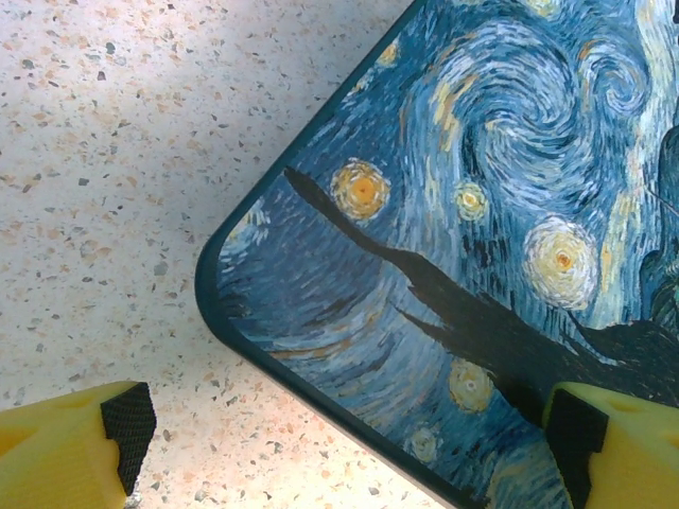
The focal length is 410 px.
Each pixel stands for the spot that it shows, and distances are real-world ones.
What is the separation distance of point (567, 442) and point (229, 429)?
102mm

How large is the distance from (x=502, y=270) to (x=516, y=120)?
0.040m

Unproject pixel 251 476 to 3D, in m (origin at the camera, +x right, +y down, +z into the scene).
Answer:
(-0.029, 0.075, 0.138)

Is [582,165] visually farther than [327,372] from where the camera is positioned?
Yes

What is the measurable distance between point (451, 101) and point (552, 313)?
0.059m

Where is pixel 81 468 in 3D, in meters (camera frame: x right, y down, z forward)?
(-0.045, 0.037, 0.071)

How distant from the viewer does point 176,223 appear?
146mm

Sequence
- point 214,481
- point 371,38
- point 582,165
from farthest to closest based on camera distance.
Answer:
point 371,38
point 214,481
point 582,165

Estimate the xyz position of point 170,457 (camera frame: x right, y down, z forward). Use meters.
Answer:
(-0.054, 0.065, 0.131)

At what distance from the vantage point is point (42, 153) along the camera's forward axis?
0.448 feet

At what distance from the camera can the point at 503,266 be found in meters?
0.101

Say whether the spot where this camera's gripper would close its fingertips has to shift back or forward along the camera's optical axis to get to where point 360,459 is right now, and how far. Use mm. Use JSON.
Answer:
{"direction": "forward", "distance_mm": 57}

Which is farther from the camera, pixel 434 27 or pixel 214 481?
pixel 214 481

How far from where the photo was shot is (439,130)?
4.06 inches

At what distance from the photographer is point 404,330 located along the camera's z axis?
93mm

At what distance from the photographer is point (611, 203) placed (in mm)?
111

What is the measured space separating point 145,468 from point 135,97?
12.7 centimetres

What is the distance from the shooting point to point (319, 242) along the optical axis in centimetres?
9.3

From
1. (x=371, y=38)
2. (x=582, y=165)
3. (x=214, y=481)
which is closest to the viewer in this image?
(x=582, y=165)

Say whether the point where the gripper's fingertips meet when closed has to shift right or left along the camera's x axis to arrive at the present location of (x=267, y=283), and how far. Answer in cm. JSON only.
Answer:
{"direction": "left", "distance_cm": 1.7}

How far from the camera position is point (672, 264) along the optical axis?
4.37 inches

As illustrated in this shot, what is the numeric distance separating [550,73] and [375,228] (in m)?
0.068

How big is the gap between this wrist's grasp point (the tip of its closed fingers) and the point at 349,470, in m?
0.070

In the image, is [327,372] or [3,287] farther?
[3,287]

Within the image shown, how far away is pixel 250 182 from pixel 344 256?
77mm

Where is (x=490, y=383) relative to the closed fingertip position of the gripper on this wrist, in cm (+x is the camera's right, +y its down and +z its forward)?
(3.4, -0.4, 0.2)

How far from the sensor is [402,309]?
94 mm
